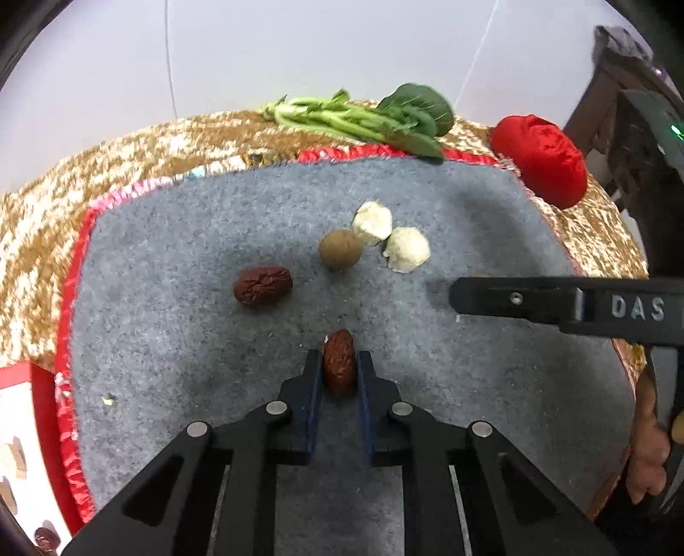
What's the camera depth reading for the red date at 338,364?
approx. 11 centimetres
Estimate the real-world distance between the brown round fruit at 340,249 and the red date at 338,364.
approx. 6 centimetres
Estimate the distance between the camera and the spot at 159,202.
approx. 14 centimetres
